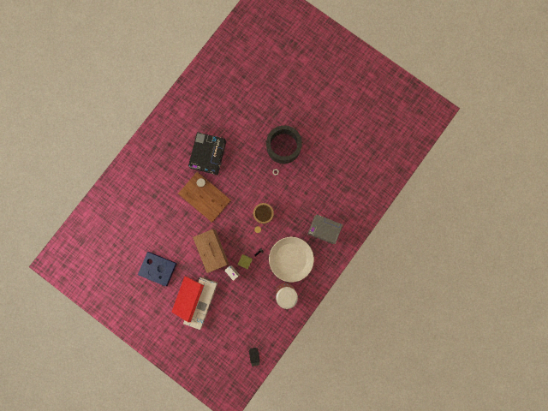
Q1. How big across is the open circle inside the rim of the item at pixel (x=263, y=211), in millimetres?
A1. 46

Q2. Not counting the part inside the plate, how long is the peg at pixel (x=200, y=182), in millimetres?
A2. 17

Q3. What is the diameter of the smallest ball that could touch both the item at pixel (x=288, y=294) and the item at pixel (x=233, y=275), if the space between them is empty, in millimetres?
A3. 107

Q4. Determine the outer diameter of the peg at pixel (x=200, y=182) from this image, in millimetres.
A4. 23

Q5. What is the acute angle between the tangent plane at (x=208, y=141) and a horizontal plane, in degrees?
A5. 0

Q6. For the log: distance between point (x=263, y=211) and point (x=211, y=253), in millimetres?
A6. 187

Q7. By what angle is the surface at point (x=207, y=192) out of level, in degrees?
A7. 1

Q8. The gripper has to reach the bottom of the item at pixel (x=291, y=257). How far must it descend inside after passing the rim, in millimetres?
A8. 22

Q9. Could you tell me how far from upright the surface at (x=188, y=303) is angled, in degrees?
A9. 50

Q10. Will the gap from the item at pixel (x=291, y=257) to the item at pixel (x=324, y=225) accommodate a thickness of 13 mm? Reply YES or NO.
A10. YES

